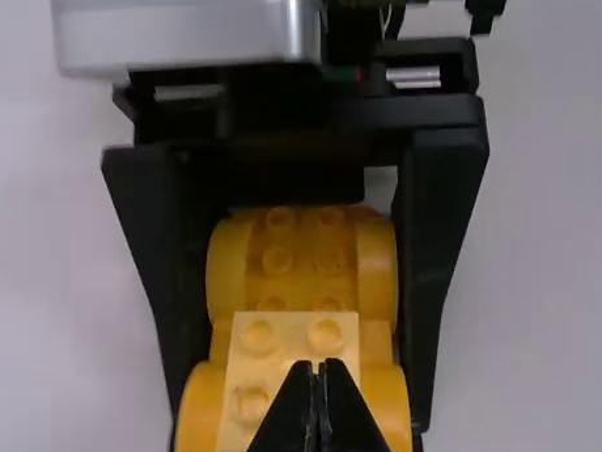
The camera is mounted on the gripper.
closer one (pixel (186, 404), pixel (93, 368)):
Pixel (186, 404)
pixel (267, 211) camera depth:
15.6 centimeters
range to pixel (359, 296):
13.7 centimeters
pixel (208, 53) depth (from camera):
7.5 centimeters
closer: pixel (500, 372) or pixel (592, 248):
Pixel (500, 372)
